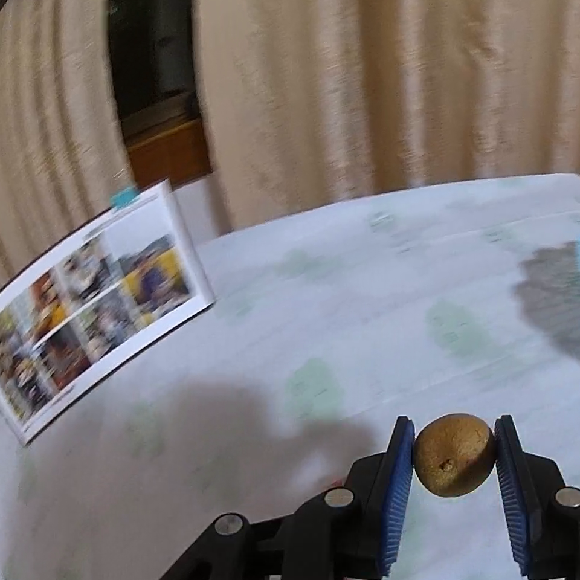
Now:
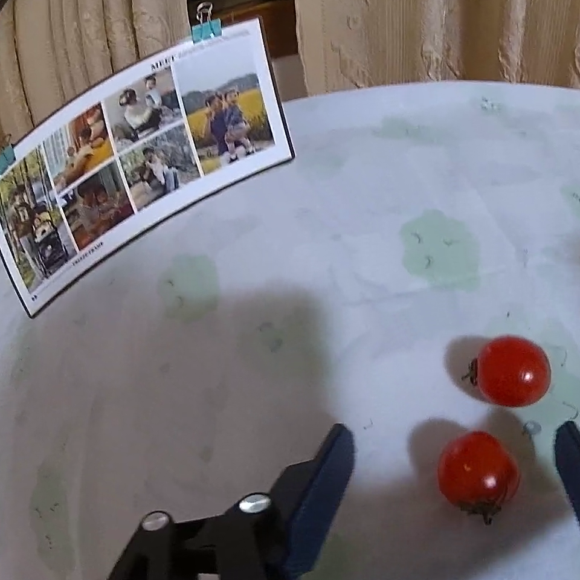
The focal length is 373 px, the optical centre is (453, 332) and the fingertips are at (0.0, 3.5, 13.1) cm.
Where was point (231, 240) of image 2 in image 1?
[170, 386]
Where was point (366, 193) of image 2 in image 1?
[265, 343]
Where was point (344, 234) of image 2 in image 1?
[248, 383]
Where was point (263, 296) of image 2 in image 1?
[195, 439]
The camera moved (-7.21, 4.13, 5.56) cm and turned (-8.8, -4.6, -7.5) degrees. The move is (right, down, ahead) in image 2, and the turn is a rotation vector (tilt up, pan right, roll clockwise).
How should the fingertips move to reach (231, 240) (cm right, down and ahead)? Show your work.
In image 1: (170, 386)
Lens distortion: too large to triangulate
Depth ≈ 20.7 cm
Right of the camera ≈ -14.5 cm
Down from the camera ≈ -6.0 cm
From the fingertips = (right, down, depth) - fingertips = (-14.5, -6.0, 20.7) - (0.0, 3.5, 13.1) = (-14.5, -9.5, 7.6) cm
Is that point where the fingertips would close? no
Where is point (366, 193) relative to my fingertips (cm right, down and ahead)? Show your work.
In image 1: (265, 343)
Lens distortion: too large to triangulate
Depth ≈ 23.8 cm
Right of the camera ≈ -6.0 cm
Down from the camera ≈ -9.5 cm
From the fingertips = (right, down, depth) - fingertips = (-6.0, -9.5, 23.8) - (0.0, 3.5, 13.1) = (-6.0, -13.0, 10.7) cm
Is that point where the fingertips would close? no
